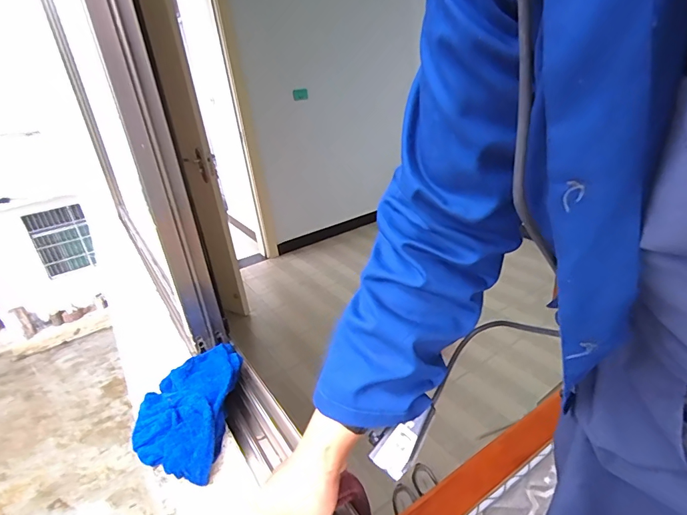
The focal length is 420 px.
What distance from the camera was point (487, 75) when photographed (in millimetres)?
227

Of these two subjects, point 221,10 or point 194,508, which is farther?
point 221,10

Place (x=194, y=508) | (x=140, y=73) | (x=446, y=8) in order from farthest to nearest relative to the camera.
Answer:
(x=140, y=73) → (x=194, y=508) → (x=446, y=8)

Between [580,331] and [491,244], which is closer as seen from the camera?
[580,331]

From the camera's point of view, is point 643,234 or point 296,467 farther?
point 296,467

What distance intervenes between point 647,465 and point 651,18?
37.5cm

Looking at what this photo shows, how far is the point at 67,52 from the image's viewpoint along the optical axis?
3.507 feet

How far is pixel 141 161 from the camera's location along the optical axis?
1.850 feet

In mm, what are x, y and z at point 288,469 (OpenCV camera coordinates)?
(-48, 187, 368)

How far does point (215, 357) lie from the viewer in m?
0.625

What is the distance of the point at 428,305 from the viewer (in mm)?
338

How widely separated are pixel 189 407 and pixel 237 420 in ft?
0.262

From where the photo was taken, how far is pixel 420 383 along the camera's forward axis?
0.348 metres

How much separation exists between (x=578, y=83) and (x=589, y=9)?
26 mm

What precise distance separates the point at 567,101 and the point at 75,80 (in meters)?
1.386

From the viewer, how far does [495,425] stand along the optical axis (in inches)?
63.14

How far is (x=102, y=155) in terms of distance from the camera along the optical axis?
4.639 feet

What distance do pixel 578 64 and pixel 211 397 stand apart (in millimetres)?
528

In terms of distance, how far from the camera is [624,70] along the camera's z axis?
0.510 feet

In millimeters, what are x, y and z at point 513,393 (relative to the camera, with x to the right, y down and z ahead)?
(669, 537, 1634)

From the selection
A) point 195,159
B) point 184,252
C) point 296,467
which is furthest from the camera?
point 195,159

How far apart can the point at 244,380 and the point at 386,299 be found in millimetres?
378

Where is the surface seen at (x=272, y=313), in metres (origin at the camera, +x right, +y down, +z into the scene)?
(-0.441, 0.352, 2.590)
